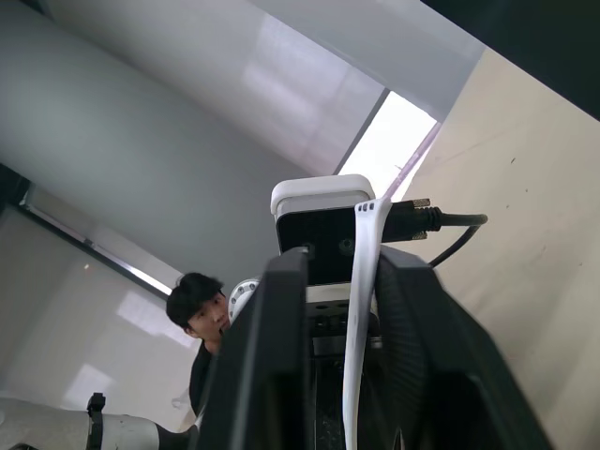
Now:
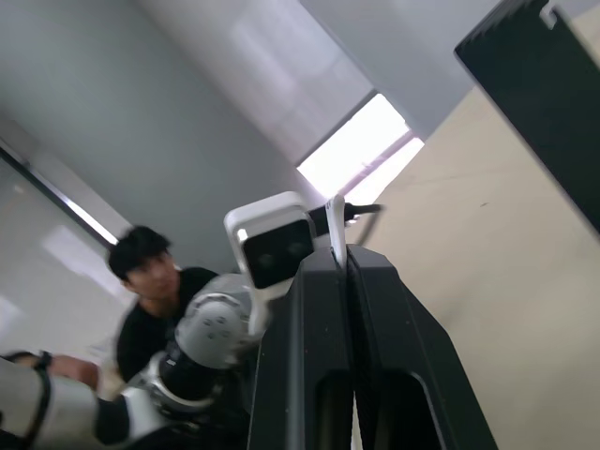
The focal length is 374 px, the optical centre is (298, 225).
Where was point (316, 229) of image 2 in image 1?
moved
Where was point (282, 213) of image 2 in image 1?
moved
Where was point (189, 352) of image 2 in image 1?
moved
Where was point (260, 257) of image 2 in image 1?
moved
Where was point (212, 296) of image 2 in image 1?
moved
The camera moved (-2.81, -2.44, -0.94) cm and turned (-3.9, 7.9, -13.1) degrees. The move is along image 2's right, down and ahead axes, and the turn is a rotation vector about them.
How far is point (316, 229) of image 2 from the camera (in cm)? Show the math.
Match in image 1: it moved, so can't triangulate
Depth by eye ~ 21.6 cm
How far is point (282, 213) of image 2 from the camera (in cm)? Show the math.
Match in image 1: it moved, so can't triangulate
Depth by eye ~ 20.4 cm
